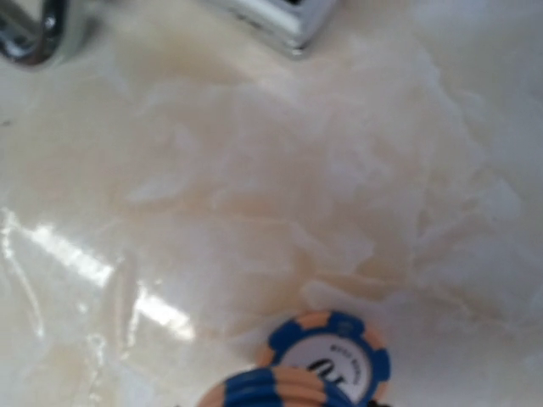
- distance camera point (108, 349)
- approx. 126 millimeters
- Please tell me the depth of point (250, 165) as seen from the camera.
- approx. 117 millimeters
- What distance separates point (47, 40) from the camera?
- approx. 96 millimeters
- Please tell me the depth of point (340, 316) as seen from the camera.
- approx. 120 millimeters
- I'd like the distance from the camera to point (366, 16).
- approx. 110 millimeters
